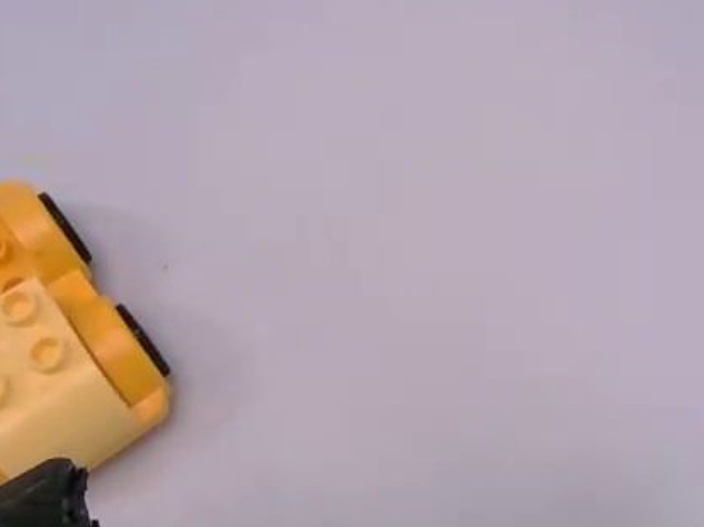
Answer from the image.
Could you tell me how far to the left or right the paler yellow block is from the fingers?
A: left 9.6 cm
B: right 9.6 cm
Answer: A
Along the gripper's pointing direction, would the paler yellow block lie beyond a 4.2 cm advance?
A: No
B: Yes
Answer: B
